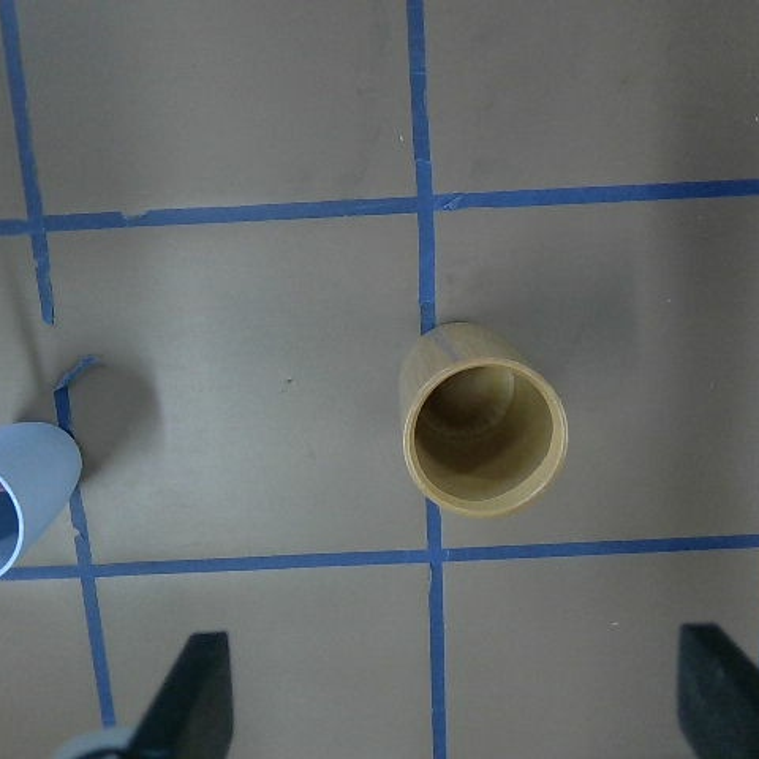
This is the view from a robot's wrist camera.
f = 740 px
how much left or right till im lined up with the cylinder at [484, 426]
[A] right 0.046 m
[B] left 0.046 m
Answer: [A]
